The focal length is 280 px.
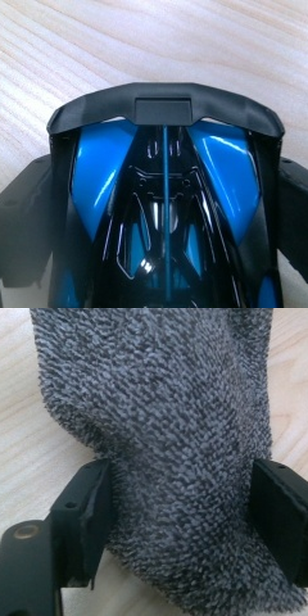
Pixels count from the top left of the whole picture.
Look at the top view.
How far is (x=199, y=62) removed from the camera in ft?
0.435

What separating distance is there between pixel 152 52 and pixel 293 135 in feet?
0.241

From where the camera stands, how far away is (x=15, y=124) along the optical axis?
0.390 feet

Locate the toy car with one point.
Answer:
(165, 212)

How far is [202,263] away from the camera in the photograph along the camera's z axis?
7.2 centimetres

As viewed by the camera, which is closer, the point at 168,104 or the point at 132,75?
the point at 168,104

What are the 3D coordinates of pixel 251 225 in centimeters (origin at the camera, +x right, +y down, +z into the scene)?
(2.5, 1.8, 7.3)

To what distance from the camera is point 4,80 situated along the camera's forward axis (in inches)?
5.03

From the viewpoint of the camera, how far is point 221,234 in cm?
7.2

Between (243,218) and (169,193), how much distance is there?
0.77 inches

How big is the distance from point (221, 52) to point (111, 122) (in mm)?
85

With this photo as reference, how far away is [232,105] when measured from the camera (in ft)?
0.241

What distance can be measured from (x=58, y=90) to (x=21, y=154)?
0.112 feet

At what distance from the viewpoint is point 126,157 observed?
7.4 cm

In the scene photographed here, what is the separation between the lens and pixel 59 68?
5.14 inches

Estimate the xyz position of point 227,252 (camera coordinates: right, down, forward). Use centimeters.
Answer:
(1.8, 2.5, 7.2)

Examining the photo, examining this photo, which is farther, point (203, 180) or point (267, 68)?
point (267, 68)
